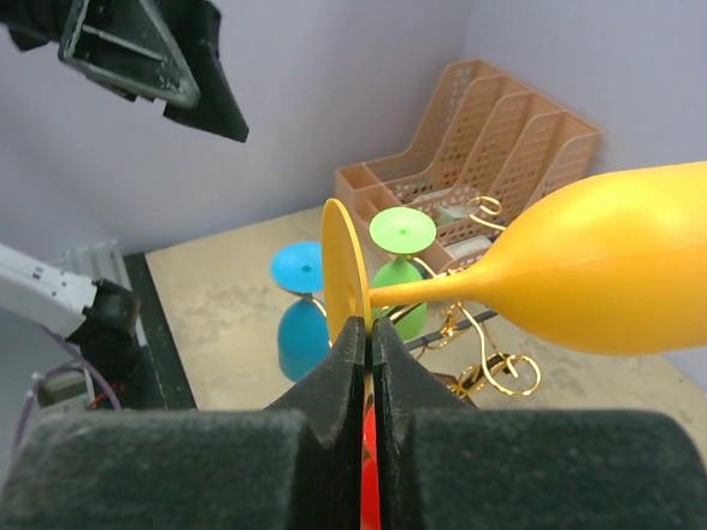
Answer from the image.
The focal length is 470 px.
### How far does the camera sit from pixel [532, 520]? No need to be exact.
~1 in

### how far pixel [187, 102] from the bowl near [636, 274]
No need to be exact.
~11 in

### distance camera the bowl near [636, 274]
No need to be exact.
~6 in

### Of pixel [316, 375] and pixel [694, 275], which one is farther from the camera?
Pixel [694, 275]

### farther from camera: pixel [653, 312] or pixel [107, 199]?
Pixel [107, 199]

